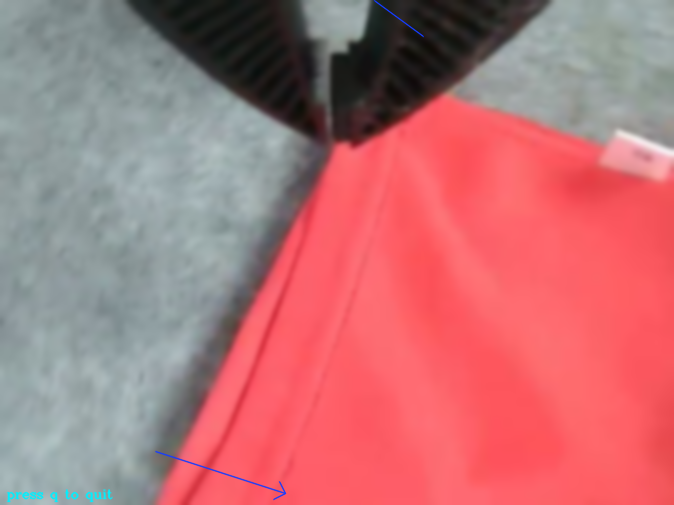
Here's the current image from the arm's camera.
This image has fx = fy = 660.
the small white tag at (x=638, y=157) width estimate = 0.4 inches.
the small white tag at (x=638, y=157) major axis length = 0.8 inches.
